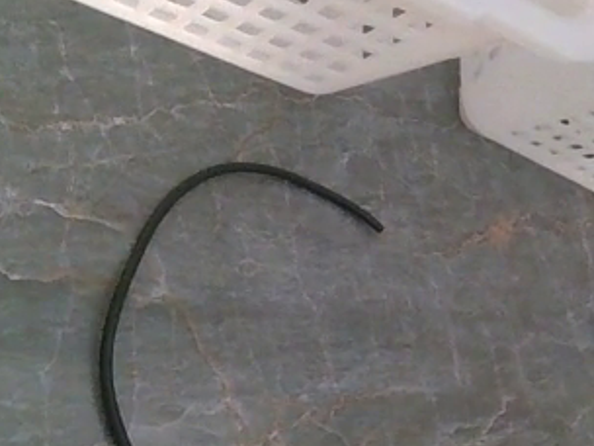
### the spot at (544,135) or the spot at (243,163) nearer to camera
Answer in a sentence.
The spot at (243,163) is closer.

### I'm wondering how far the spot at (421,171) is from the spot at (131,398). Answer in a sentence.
That's roughly 0.147m.

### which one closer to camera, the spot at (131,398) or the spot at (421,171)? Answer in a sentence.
The spot at (131,398) is closest.

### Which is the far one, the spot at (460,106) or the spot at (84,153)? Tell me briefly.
The spot at (460,106).

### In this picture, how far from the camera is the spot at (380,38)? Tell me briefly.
Depth: 0.213m.

